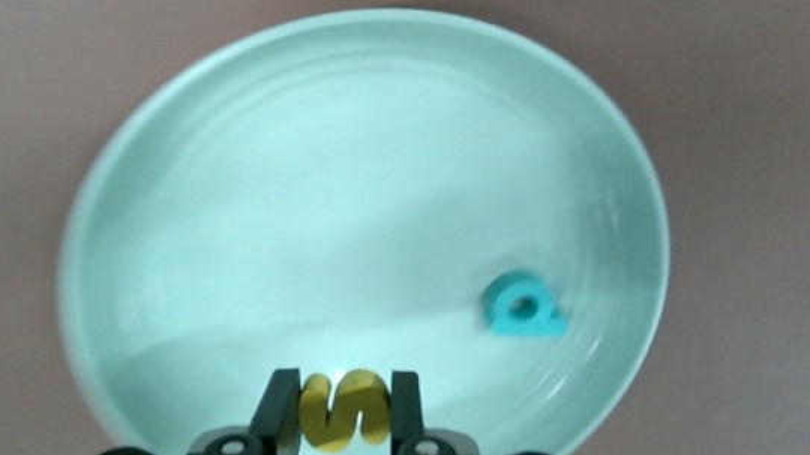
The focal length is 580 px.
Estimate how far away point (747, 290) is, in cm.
23.7
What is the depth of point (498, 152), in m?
0.197
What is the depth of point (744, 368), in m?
0.253
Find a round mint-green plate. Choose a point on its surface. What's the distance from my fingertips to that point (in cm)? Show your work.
Where the fingertips would meet: at (347, 406), depth ≈ 16.4 cm
Round mint-green plate: at (201, 209), depth ≈ 19.3 cm
Forward = object depth − fingertip depth = 19.3 − 16.4 = 2.9 cm
Right of the fingertips ≈ -5.1 cm
Down from the fingertips ≈ -5.5 cm
Total distance = √(forward² + right² + down²) = √(2.9² + (-5.1)² + (-5.5)²) = 8.0 cm
